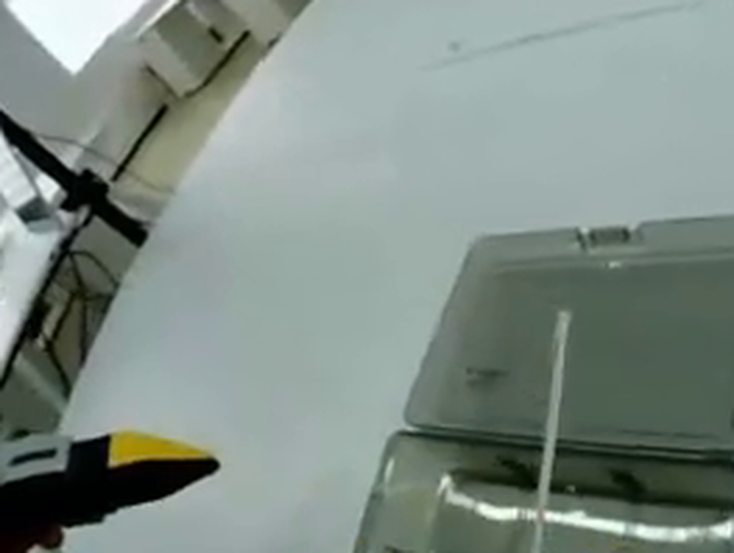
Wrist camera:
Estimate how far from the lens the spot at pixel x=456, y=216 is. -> Approx. 40.5 cm.
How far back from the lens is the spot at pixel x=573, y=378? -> Approx. 24.7 cm.
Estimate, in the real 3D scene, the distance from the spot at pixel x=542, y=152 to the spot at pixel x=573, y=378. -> Approx. 19.3 cm.
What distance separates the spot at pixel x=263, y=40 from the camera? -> Approx. 391.3 cm.
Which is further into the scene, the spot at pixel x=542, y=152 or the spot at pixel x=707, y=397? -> The spot at pixel x=542, y=152.
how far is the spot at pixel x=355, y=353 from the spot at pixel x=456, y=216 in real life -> Approx. 11.6 cm.
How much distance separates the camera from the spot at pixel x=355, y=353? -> Approx. 39.1 cm.
